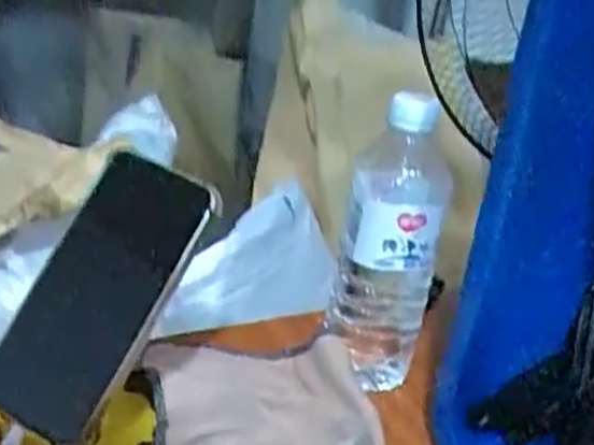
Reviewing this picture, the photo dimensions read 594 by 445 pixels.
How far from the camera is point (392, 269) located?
1.819 feet

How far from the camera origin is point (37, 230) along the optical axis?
2.676ft

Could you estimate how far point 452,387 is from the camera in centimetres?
51.8

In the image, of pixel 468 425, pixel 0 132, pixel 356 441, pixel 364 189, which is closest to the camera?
pixel 356 441

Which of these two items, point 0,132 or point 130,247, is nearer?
point 130,247

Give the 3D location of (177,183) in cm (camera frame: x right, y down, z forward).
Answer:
(-6.6, -2.2, 44.7)

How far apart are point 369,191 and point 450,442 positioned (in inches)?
6.96

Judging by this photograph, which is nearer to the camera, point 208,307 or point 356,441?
point 356,441

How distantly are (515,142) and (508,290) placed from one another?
0.10 metres

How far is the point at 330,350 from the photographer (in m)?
0.58

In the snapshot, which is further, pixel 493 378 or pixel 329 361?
pixel 329 361

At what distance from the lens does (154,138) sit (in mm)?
1348

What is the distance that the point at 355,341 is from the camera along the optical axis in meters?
0.57

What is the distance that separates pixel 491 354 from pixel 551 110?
15.7 centimetres

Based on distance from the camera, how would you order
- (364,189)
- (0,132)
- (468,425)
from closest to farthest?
1. (468,425)
2. (364,189)
3. (0,132)

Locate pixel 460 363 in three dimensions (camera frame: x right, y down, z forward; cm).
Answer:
(10.2, 8.8, 51.0)

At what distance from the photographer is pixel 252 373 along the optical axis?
57.5 cm

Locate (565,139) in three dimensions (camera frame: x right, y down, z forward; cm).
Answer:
(15.6, -4.8, 47.6)

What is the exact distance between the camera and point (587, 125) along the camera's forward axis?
486 mm

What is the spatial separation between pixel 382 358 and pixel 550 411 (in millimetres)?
121

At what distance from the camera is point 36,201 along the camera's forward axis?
30.86 inches

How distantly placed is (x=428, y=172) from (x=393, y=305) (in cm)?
9.7

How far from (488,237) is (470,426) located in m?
0.13
